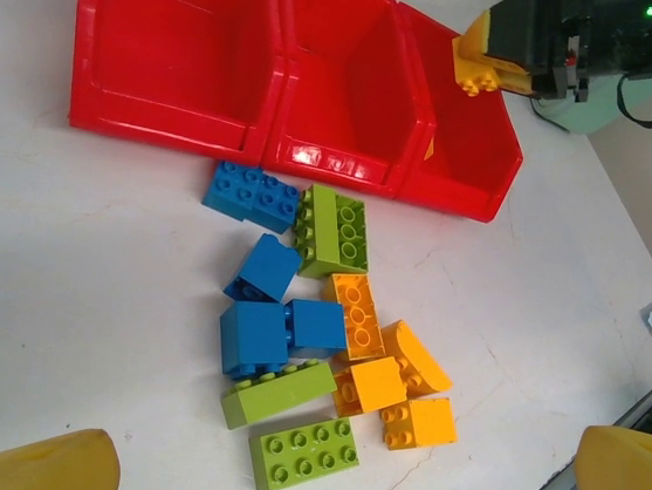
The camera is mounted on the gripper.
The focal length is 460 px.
Prompt: Pushing the red tray at (x=185, y=75) from its left side in the image, would it travel toward the edge or the middle of the photo?
Response: The middle

Prompt: If the blue brick at (x=265, y=276) tows the small yellow block at (x=413, y=422) behind it, which way is the pair heading in the image, right or left?
Response: Left

Prompt: Which side border of the image, left or right, has more space between it and the red tray at (x=185, y=75)?
Response: Right

Prompt: If this image were a map with north pointing up, which of the small yellow block at (x=413, y=422) or the blue brick at (x=265, y=276) would lie further north?
Response: The blue brick

Prompt: Which side of the small yellow block at (x=413, y=422), right or left in the camera view, faces away from the blue brick at (x=265, y=276)?
Response: Right

